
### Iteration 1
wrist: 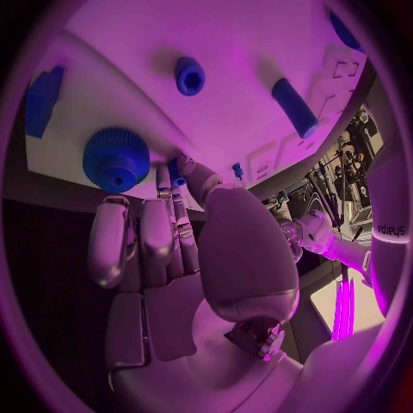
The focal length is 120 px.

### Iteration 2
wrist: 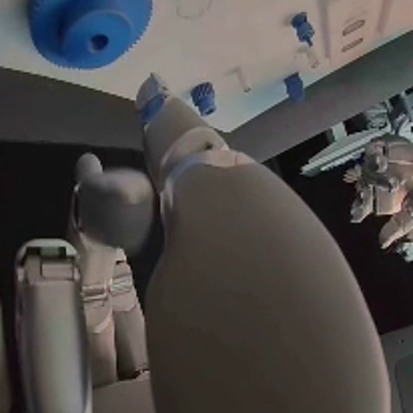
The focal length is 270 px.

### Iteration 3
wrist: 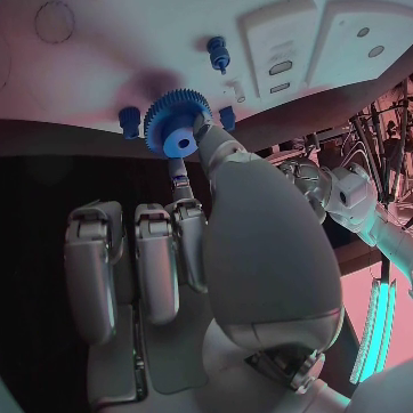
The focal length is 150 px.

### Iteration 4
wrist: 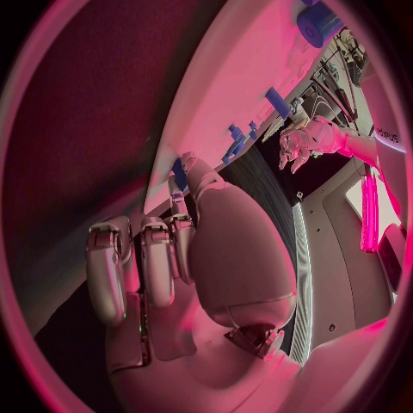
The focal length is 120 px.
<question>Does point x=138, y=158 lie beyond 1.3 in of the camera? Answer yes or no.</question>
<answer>Yes</answer>
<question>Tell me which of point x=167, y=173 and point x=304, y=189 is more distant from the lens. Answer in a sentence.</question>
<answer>Of point x=167, y=173 and point x=304, y=189, the one farther from the camera is point x=304, y=189.</answer>
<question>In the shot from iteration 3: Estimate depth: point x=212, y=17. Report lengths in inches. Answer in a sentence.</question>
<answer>Point x=212, y=17 is at a depth of 2.5 in.</answer>
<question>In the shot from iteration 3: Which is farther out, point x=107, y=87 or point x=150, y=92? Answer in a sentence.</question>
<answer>Between point x=150, y=92 and point x=107, y=87, the one that lies farther from the camera is point x=150, y=92.</answer>
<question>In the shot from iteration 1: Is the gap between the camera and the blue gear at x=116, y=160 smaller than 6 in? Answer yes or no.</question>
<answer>Yes</answer>
